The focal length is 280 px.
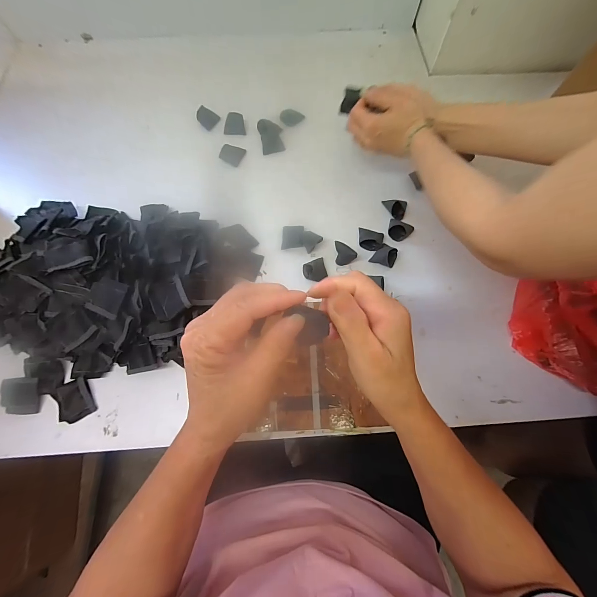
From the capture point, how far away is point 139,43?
2.268ft

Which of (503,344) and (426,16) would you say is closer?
(503,344)

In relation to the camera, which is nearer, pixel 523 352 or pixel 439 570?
pixel 439 570

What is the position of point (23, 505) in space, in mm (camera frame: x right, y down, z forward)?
(-664, 500, 687)

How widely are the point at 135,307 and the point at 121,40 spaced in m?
0.742

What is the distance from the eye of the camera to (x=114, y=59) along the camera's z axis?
0.664 meters

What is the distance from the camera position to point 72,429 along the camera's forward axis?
14.88 inches

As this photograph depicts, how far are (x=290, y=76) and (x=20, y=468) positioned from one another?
1.073 meters

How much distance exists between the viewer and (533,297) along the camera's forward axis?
0.393 meters

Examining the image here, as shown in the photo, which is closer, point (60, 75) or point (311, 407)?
point (311, 407)

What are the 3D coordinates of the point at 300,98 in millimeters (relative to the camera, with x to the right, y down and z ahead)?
(3, -401, 572)

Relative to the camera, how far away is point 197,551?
0.322 meters

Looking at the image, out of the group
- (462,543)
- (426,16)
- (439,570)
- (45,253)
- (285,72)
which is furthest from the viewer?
(426,16)

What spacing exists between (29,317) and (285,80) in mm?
608

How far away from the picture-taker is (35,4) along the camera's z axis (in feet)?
2.066

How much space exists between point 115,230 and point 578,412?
27.26 inches

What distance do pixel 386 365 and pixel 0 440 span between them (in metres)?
0.515

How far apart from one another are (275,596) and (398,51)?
92.4 cm

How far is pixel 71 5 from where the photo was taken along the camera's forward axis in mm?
643

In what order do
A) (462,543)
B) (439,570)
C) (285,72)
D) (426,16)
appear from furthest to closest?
1. (426,16)
2. (285,72)
3. (439,570)
4. (462,543)

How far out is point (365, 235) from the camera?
47.4 cm

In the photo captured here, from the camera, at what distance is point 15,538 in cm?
67.0

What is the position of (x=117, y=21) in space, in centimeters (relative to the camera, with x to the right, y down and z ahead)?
(-42.5, -64.9, 66.7)
